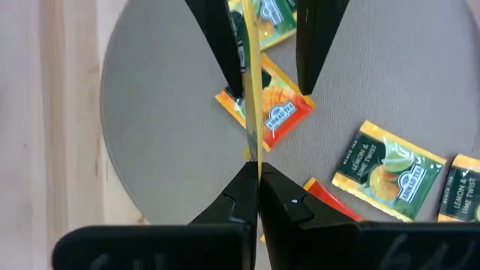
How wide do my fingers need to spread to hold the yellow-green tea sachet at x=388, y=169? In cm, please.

around 7.6 cm

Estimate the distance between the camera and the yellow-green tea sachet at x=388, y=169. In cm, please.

around 21.5 cm

